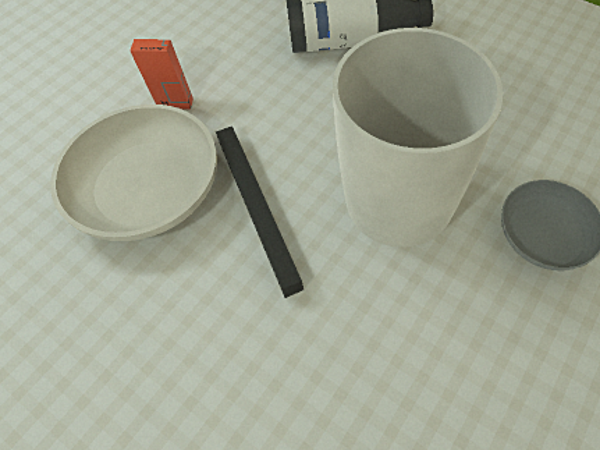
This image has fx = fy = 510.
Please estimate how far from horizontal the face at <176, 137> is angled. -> Around 33 degrees
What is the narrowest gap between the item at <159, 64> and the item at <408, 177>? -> Around 171 mm
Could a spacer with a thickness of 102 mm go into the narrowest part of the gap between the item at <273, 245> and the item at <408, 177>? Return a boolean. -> False
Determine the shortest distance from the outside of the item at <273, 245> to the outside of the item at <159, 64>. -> Around 55 mm
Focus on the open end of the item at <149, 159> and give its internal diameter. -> Around 125 mm
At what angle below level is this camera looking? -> Around 61 degrees
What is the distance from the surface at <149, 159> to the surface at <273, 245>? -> Around 151 mm
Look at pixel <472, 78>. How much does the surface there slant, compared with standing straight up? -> Around 1 degree
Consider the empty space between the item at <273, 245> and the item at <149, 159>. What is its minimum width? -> Around 8 mm
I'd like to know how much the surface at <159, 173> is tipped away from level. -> Around 0 degrees
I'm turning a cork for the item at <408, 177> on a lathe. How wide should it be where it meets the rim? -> Around 101 mm
